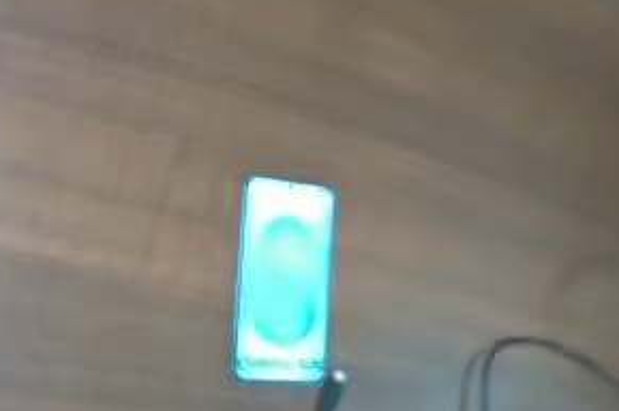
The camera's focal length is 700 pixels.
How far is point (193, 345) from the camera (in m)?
0.477
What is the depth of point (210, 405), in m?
0.478
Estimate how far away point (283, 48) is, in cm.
52.8
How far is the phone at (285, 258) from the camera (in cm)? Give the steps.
Physical span ~ 14.5 cm
Endpoints: (278, 382), (290, 183)
Apparent span = sqrt((290 - 278)**2 + (382 - 183)**2) = 199 px
Distance = focal length * physical span / apparent span = 700 * 14.5 / 199 = 51.0 cm
